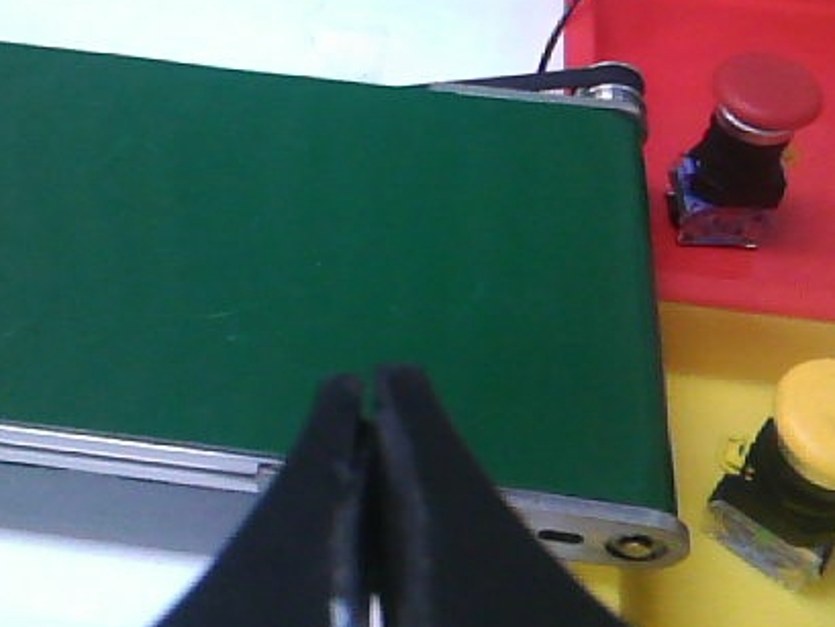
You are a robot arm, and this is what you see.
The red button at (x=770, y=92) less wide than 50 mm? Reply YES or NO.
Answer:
YES
